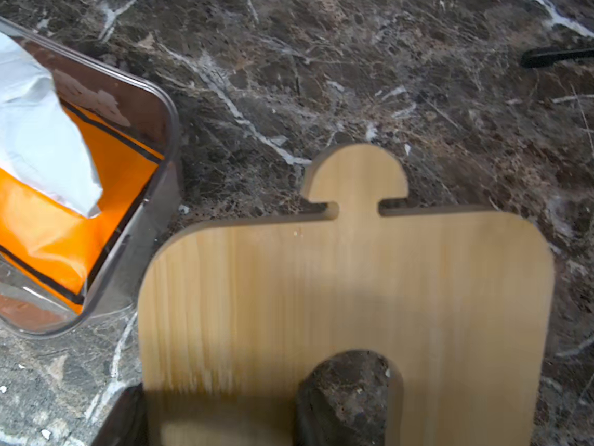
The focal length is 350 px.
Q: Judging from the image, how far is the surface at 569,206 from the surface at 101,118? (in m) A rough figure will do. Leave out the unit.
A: 0.35
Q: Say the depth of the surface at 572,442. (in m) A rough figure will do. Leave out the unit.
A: 0.29
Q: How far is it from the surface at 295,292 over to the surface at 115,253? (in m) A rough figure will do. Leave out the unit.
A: 0.12
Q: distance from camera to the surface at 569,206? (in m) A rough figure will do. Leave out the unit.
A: 0.33
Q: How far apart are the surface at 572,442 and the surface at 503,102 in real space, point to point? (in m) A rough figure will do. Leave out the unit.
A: 0.24
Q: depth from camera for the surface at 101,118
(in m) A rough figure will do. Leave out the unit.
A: 0.17
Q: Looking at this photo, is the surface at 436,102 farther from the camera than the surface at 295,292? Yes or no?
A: Yes.
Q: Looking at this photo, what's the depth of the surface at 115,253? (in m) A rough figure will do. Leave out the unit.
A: 0.16
